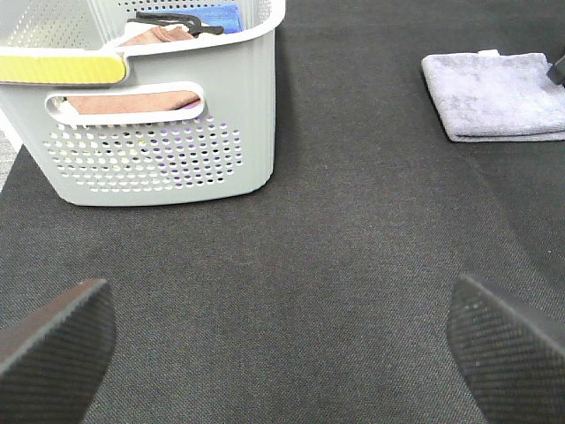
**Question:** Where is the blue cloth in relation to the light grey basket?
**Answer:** inside the basket

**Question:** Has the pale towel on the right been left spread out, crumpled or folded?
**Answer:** neatly folded

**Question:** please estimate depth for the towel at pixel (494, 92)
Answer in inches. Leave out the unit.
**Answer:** 20.5

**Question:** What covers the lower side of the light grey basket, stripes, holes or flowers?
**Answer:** holes

